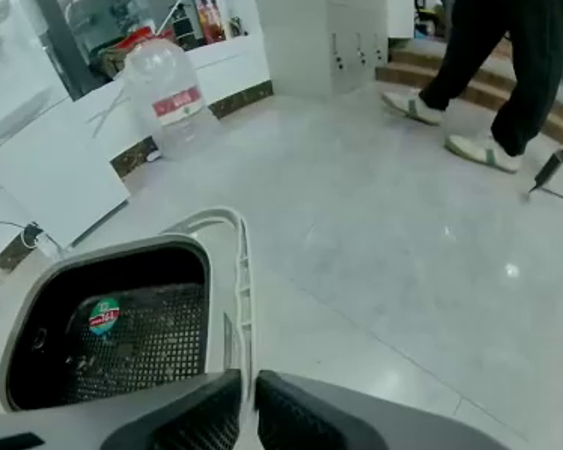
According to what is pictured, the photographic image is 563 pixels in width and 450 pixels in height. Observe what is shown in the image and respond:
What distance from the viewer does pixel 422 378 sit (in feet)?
0.905

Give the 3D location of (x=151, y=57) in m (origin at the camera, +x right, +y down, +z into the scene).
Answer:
(-0.434, -0.616, 0.658)

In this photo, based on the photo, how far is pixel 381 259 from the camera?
444 mm

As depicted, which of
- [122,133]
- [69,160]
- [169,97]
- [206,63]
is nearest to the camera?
[69,160]

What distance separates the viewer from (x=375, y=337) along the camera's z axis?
13.19 inches

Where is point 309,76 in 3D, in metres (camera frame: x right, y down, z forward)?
(0.173, -0.847, 1.219)

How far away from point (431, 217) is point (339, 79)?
1.059 metres

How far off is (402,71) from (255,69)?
1017 mm

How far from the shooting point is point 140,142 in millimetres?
926

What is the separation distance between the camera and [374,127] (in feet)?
2.996

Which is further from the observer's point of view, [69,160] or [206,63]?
[206,63]

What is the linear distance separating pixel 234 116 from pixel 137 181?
659mm

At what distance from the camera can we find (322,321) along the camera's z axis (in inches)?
14.34

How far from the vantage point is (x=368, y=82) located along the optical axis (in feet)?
4.815

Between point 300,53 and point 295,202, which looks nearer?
point 295,202

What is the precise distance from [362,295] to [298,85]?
1322mm

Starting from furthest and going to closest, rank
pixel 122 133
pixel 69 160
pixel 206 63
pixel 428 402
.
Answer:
pixel 206 63 > pixel 122 133 > pixel 69 160 > pixel 428 402

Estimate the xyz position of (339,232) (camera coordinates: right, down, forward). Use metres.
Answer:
(0.129, 0.015, 0.508)

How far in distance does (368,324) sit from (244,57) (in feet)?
4.779

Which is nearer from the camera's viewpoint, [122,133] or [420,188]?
[420,188]

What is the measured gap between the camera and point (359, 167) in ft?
2.275

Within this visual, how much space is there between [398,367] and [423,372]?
0.043 meters

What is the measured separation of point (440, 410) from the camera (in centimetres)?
23.7
